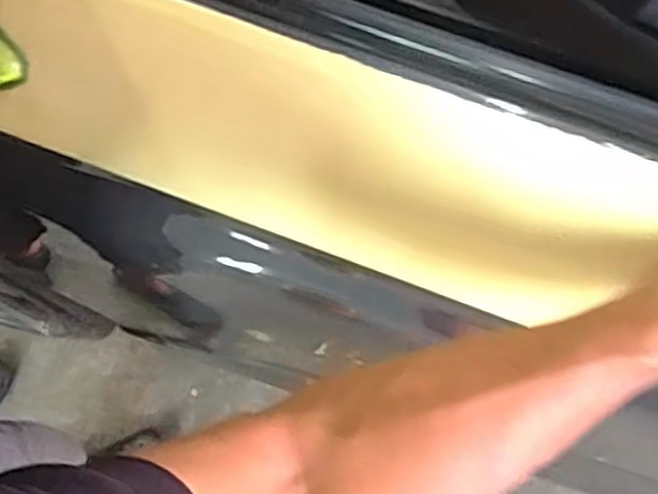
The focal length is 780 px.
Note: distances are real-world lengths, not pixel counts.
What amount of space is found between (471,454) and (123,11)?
0.993 feet

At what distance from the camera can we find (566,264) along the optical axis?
487 mm

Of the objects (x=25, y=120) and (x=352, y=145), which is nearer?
(x=352, y=145)

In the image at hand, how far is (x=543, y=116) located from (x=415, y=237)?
0.12 metres

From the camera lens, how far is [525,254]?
49.0 centimetres

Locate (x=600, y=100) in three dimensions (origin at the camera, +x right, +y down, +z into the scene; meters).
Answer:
(0.140, -0.078, 0.421)

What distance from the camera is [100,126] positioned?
1.665ft

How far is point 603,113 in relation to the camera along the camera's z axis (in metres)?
0.42

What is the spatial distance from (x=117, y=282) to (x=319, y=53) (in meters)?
0.57

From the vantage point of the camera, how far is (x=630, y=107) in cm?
41.9

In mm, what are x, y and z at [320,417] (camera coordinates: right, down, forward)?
(-5, 75, 357)

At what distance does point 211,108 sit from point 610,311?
0.25 meters

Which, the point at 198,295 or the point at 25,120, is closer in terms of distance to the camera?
the point at 25,120

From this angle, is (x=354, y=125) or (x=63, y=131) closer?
(x=354, y=125)

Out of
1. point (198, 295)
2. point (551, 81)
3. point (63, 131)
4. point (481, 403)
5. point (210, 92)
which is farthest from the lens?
point (198, 295)

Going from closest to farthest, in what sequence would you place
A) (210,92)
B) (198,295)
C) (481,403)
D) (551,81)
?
(481,403), (551,81), (210,92), (198,295)

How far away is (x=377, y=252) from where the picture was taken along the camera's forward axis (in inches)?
20.76

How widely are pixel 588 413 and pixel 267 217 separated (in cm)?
23.6

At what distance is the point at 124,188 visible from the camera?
0.66 meters

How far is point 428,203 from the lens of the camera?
480mm

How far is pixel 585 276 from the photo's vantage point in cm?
49.1

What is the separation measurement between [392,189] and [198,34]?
0.15 m

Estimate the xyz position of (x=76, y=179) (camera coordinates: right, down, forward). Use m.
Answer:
(-0.218, -0.059, 0.652)
